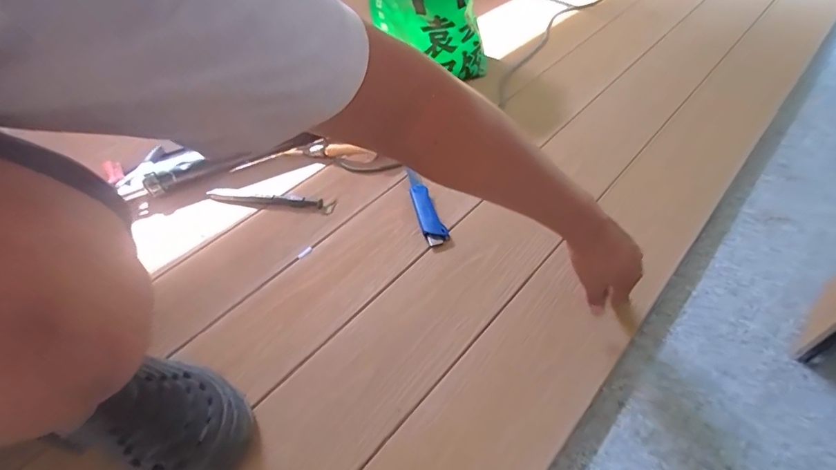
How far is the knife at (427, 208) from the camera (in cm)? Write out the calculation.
Opposite edges: (406, 167), (444, 243)
Actual size across the line of sight ≈ 14.2 cm
Size in the image = √((444 − 406)² + (243 − 167)²) = 85 px
Focal length ≈ 420 px
Distance from the camera = focal length × actual size ÷ size in the image = 420 × 14.2 ÷ 85 = 70.2 cm
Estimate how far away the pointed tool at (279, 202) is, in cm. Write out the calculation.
Opposite edges: (207, 195), (334, 207)
Actual size across the line of sight ≈ 22.5 cm
Size in the image = √((334 − 207)² + (207 − 195)²) = 128 px
Distance from the camera = focal length × actual size ÷ size in the image = 420 × 22.5 ÷ 128 = 73.8 cm
